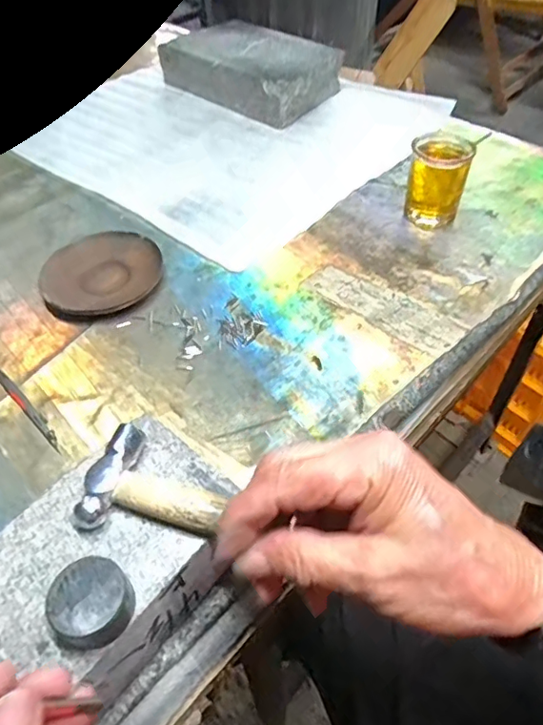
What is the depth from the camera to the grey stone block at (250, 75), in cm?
80.3
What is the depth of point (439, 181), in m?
0.534
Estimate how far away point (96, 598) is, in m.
0.253
